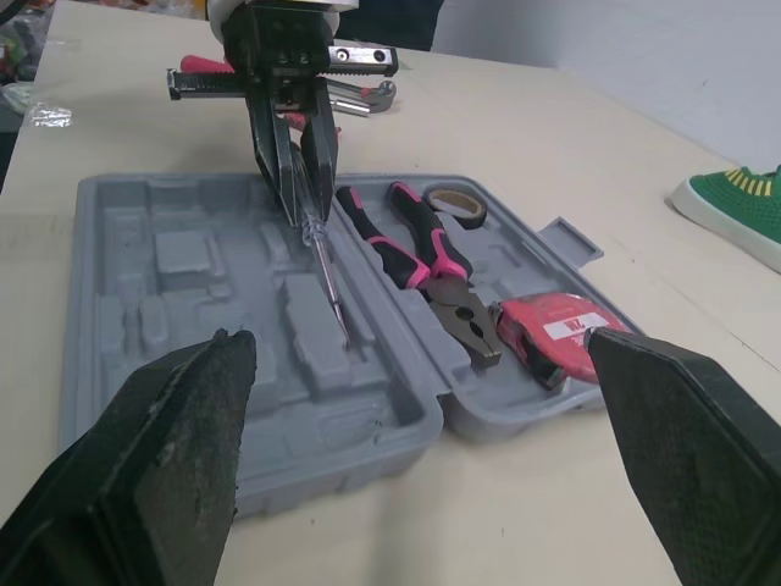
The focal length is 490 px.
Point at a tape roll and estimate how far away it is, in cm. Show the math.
Location: (467, 208)
Endpoints: (433, 189), (485, 220)
Span in pixels = sqrt((485 - 433)**2 + (220 - 189)**2) = 61 px
Physical span ~ 4.3 cm
Distance from the camera = focal length * physical span / span in pixels = 490 * 4.3 / 61 = 34.5 cm
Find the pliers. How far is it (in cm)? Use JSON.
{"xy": [441, 271], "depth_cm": 25.0}
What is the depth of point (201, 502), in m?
0.07
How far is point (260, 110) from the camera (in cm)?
23.8
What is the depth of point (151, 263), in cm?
22.2
